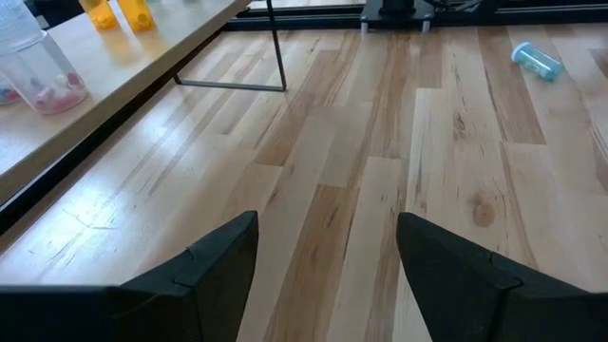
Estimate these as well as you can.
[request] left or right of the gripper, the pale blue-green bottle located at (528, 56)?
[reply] right
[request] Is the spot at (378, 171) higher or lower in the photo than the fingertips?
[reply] Higher.
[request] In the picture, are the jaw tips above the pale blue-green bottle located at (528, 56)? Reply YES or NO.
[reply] NO.
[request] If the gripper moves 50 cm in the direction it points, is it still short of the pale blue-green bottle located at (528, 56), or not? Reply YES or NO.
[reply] NO.
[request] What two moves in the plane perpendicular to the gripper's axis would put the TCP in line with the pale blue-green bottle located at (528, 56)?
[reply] 28.5 cm to the right; 6.4 cm up.
